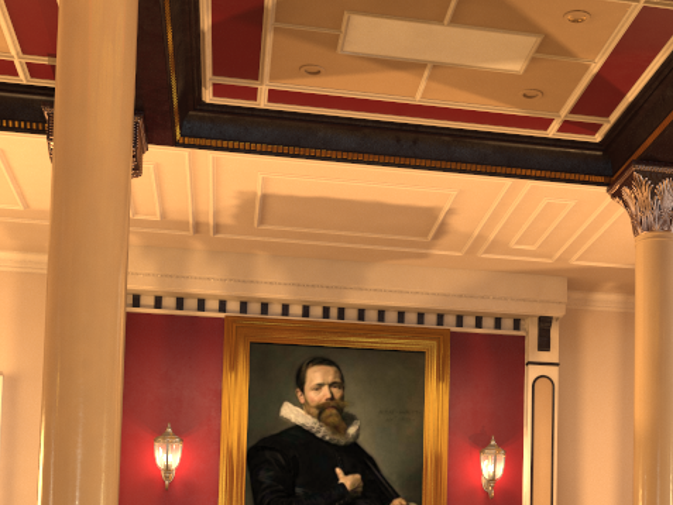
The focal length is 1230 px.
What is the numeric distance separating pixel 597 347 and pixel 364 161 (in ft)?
19.0

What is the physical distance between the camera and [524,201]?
39.2 ft

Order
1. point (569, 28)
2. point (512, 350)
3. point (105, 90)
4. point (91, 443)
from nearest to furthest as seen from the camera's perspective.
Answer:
point (91, 443) < point (105, 90) < point (569, 28) < point (512, 350)

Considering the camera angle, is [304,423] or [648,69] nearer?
[648,69]

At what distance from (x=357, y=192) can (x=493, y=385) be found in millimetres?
3462

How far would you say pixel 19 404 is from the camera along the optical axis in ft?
45.8

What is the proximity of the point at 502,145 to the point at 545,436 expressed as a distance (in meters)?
4.96

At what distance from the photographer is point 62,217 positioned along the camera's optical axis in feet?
19.6

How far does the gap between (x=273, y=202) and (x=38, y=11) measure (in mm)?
3961

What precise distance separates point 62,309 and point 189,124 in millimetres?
4294

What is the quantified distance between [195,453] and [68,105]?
8113 millimetres

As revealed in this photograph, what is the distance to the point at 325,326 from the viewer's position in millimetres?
14217

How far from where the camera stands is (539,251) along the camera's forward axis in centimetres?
1344

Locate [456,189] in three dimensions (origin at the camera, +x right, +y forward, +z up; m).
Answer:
(1.09, 11.75, 0.58)

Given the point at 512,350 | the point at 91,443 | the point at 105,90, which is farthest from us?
the point at 512,350

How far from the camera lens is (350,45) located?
8.88 meters

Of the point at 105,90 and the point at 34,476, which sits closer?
the point at 105,90

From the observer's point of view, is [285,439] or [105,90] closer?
[105,90]

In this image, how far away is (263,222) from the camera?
1296 centimetres

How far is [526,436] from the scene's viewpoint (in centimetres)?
1406

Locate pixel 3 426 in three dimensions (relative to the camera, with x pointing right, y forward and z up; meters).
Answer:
(-3.56, 13.88, -1.90)

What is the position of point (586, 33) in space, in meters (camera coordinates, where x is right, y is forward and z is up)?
(1.63, 8.47, 1.43)

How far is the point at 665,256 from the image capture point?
9.63 metres
